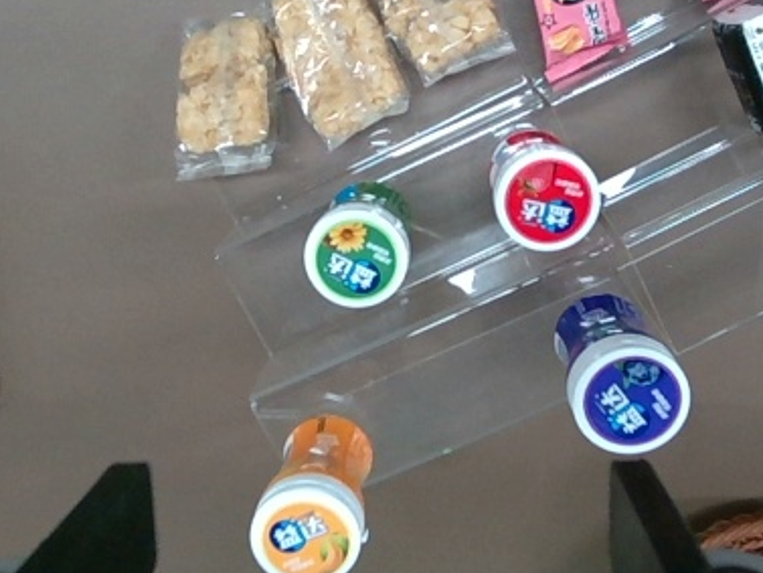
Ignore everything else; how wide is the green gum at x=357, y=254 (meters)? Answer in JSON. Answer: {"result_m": 0.056}
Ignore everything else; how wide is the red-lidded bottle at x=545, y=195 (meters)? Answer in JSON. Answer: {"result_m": 0.056}
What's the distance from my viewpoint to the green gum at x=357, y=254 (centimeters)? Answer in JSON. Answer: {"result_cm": 41.3}
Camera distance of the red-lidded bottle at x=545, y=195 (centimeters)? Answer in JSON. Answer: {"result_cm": 40.6}
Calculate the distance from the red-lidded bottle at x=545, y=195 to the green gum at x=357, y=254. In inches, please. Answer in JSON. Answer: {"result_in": 4.1}
